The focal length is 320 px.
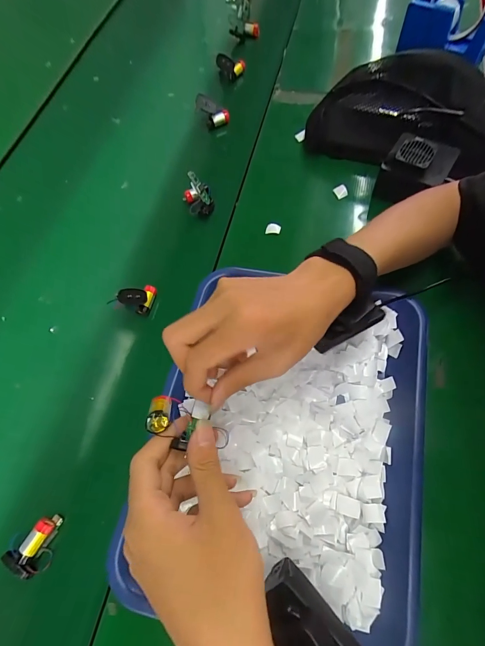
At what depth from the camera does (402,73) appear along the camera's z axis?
47.4cm

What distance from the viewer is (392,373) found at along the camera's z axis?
32.2 cm

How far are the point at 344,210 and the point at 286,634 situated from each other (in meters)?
0.456

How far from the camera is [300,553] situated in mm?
253

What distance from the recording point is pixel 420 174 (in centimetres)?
39.5

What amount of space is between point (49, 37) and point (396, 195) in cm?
74.0

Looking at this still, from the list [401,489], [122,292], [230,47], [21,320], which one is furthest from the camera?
[230,47]

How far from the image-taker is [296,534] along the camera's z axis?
25.8 centimetres

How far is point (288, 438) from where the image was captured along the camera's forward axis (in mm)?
301

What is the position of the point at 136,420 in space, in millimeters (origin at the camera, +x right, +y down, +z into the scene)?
(-145, 136, 430)

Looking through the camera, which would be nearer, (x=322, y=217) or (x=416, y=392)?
(x=416, y=392)

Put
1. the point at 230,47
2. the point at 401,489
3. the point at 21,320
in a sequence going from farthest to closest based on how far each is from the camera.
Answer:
the point at 230,47 → the point at 21,320 → the point at 401,489

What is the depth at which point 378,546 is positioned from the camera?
0.252 meters

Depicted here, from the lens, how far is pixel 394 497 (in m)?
0.260

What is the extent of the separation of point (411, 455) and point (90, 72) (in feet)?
2.674

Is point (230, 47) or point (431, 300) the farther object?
point (230, 47)

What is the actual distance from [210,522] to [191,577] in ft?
0.091

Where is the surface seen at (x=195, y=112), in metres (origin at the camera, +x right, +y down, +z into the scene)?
(-0.074, -0.341, 0.560)

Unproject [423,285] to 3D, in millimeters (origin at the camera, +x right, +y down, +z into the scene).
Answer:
(204, -40, 351)

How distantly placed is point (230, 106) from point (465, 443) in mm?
712

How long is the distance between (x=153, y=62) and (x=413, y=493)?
142.7 centimetres

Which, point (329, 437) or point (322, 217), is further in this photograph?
point (322, 217)

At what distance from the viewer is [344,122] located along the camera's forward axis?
46.9 centimetres
